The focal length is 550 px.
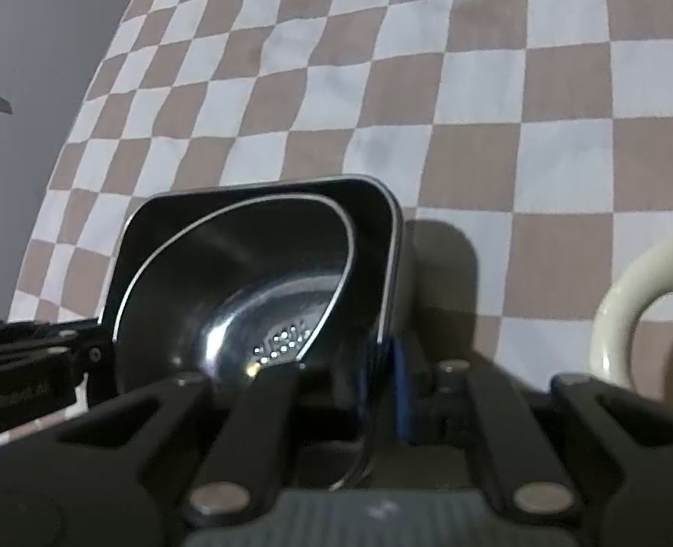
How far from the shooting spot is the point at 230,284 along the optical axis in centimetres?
21.7

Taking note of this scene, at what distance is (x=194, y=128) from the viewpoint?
1.008ft

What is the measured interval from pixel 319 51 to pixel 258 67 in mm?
42

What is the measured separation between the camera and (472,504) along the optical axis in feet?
0.192

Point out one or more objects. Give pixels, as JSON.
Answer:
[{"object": "loop handle", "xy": [638, 304]}]

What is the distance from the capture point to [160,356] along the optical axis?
213 millimetres

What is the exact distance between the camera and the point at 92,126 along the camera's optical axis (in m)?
0.374

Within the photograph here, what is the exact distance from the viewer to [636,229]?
0.556 feet

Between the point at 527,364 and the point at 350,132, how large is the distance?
0.132 m

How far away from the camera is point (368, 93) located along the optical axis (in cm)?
24.8

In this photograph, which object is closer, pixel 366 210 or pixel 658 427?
pixel 658 427

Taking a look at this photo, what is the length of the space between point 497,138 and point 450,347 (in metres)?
0.085

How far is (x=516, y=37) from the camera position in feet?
0.710

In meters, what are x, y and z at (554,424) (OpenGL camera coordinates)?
(0.034, -0.025, -0.080)

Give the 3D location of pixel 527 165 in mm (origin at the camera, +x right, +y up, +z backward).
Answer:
(73, 41, -198)

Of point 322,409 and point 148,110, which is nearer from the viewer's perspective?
point 322,409

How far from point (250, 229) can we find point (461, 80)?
4.41 inches

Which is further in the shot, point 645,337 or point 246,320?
point 246,320
